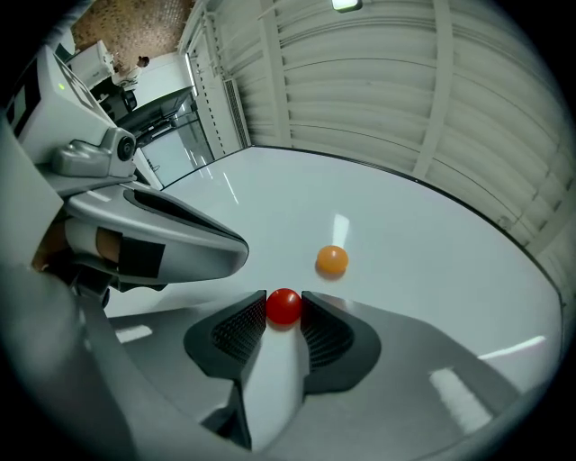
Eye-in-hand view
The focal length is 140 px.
distance from the orange magnet at pixel (332, 260) to the point at (364, 207) is roughly 12 centimeters
The camera sees the point at (240, 277) at a depth of 14 centimeters.
The distance from the camera to the orange magnet at pixel (332, 260) is 12 centimeters.
As the crow flies, the point at (240, 277) to the point at (282, 273) is 5 centimeters.
From the lens, the point at (407, 170) is about 102 centimeters away.
For the point at (282, 273) versus the point at (296, 214), the deeper object is the point at (296, 214).
Ranking the point at (364, 207) and the point at (256, 264) by depth, the farther comes out as the point at (364, 207).
Measured in 3D, the distance from the point at (346, 197) to the point at (256, 264) is 17 centimeters.
